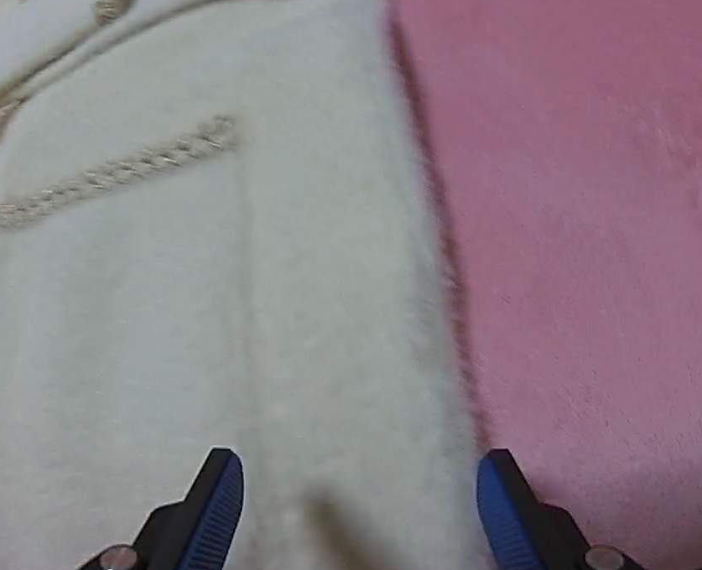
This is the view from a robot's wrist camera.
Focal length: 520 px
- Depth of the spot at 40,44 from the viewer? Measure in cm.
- Seen from the camera, the spot at 40,44 lies at a depth of 28.2 cm.
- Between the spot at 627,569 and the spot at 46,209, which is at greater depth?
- Checking the spot at 627,569 against the spot at 46,209, the farther from the camera turns out to be the spot at 46,209.
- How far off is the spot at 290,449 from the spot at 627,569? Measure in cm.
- The spot at 627,569 and the spot at 290,449 are 9.9 cm apart.
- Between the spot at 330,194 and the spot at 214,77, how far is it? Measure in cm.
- The direct distance between the spot at 214,77 and the spot at 330,194 works out to 9.6 cm.
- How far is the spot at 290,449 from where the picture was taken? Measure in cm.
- The distance between the lens and the spot at 290,449 is 14.2 cm.
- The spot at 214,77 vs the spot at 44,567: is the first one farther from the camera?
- yes
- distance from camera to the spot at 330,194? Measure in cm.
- Looking through the camera, the spot at 330,194 is about 17.6 cm away.
